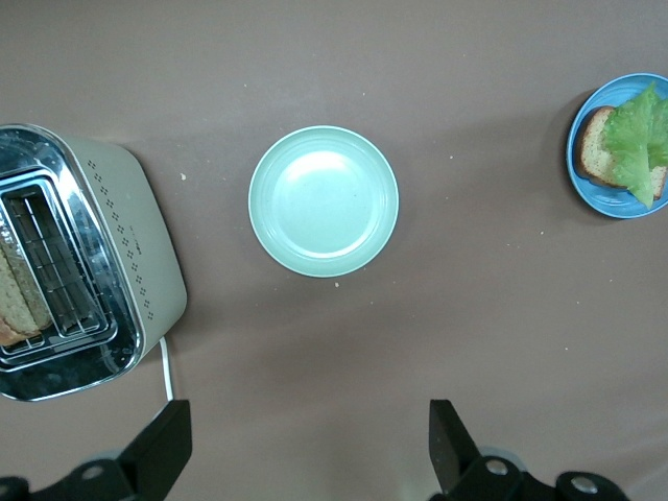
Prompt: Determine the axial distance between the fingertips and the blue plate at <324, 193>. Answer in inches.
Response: The blue plate at <324, 193> is 15.5 in ahead.

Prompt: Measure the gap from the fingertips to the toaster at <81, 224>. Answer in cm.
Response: The gap is 30.4 cm.

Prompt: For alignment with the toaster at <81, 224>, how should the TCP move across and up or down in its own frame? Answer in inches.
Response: You'd move 8.6 in to the left and 2.8 in up.

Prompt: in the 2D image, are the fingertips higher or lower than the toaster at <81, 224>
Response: The fingertips are lower in the 2D image.

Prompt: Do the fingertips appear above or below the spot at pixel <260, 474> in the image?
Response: In the image, the fingertips are above the spot at pixel <260, 474>.

